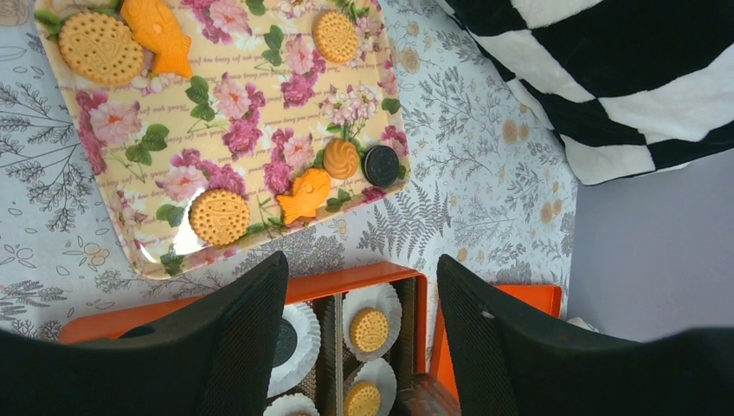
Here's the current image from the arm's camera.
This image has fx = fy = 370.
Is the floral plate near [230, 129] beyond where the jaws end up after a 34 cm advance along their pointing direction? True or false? False
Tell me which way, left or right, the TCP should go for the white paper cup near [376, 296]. I'd say right.
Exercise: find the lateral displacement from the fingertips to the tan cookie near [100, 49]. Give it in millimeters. Roughly 186 mm to the left for the tan cookie near [100, 49].
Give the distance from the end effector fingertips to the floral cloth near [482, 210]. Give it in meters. The gap is 0.441 m.
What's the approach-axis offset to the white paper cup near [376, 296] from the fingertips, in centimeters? 12.0 cm.
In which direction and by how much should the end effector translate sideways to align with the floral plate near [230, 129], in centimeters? About 11.9 cm to the left.
